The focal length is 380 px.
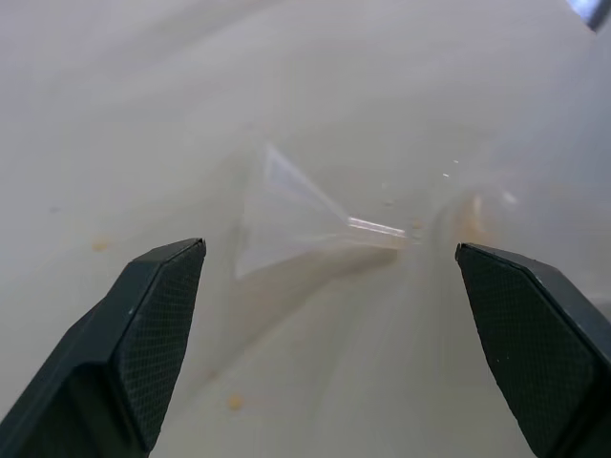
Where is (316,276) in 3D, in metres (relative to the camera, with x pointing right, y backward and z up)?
(0.004, -0.149, -0.017)

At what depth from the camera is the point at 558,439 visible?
0.205 feet

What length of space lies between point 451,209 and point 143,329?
0.463ft

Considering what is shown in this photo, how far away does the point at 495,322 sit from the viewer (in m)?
0.083

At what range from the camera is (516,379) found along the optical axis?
7.4cm

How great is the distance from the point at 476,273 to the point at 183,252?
0.228ft

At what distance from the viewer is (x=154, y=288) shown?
0.222ft

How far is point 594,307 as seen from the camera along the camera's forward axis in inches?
2.49

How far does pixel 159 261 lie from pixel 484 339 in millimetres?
74

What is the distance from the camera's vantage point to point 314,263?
15.2 cm

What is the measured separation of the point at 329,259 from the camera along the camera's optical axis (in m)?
0.153

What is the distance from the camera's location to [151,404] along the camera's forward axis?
0.066 meters

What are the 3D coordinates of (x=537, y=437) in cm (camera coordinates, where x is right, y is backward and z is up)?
(4.2, -6.7, -3.7)

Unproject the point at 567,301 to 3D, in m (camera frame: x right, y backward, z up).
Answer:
(0.045, -0.064, -0.012)

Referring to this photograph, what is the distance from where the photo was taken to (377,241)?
0.157 metres
